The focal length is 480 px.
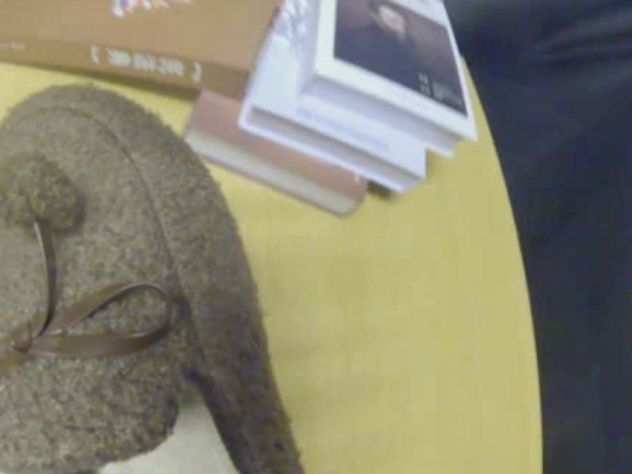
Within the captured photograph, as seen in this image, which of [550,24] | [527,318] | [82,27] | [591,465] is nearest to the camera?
[82,27]

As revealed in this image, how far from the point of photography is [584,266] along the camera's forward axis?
892 mm

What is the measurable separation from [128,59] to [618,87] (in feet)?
2.964

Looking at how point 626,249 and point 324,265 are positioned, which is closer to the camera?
point 324,265

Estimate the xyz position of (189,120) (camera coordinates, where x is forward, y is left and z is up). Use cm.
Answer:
(37.2, 10.1, 11.1)

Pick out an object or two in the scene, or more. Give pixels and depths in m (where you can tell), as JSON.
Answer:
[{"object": "fuzzy brown shoe", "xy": [106, 309]}, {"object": "yellow table", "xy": [384, 353], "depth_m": 0.407}]

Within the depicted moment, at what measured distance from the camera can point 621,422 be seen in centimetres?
77.0

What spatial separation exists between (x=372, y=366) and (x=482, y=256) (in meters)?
0.215

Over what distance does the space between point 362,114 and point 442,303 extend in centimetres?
22.4

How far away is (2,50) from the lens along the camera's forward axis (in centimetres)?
32.9

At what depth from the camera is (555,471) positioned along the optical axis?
2.881 ft

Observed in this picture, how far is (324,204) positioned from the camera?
0.426 metres

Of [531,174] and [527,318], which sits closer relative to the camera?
[527,318]

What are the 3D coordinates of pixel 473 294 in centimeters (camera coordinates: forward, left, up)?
(49.0, -16.8, -6.7)

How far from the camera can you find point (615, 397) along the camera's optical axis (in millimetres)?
794

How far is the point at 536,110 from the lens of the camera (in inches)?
36.15

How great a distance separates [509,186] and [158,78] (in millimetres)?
904

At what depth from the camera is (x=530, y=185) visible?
1.016 meters
